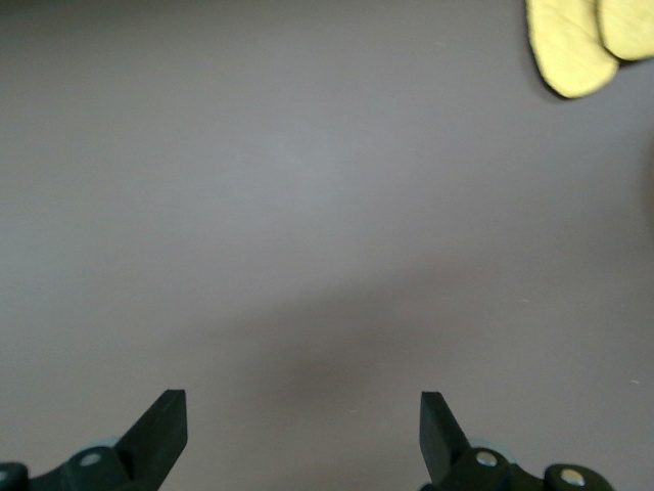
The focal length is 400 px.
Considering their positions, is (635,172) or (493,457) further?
(635,172)

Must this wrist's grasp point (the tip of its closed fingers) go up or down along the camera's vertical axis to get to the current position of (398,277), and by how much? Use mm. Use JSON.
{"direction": "up", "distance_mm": 29}

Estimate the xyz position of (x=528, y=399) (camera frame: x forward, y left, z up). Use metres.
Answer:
(0.496, -0.251, -0.188)

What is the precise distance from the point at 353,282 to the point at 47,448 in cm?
42.0

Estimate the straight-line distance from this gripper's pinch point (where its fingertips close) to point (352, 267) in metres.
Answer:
0.314

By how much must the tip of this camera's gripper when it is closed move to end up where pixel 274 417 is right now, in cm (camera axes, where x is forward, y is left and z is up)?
(31.8, 5.8, -14.3)

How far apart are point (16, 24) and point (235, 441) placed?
1.783 ft

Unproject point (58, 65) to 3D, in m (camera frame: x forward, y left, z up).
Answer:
(0.448, 0.310, 0.210)

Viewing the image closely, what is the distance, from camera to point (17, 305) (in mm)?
463

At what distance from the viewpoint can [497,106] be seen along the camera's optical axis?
47.1 centimetres

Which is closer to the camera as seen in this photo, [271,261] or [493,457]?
[493,457]

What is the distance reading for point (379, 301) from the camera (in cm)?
47.8

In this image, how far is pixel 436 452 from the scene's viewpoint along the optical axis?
12.5 centimetres

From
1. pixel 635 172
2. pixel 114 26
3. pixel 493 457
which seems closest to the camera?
pixel 493 457

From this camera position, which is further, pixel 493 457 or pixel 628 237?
pixel 628 237

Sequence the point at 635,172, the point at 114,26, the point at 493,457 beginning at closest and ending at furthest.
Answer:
the point at 493,457
the point at 114,26
the point at 635,172

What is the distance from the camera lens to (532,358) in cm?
49.2

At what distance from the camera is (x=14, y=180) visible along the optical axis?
17.87 inches

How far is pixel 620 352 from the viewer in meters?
0.497

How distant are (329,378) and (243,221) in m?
0.216

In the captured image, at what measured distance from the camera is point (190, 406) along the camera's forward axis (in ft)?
1.568

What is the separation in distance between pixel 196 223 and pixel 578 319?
1.585 feet

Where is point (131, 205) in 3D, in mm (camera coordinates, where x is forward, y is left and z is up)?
(459, 232, 52)

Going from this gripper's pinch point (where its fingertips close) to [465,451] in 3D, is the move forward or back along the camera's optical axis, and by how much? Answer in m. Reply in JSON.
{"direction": "back", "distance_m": 0.052}

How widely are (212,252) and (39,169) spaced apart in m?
0.220

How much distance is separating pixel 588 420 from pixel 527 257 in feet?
0.744

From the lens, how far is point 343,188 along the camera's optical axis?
18.38 inches
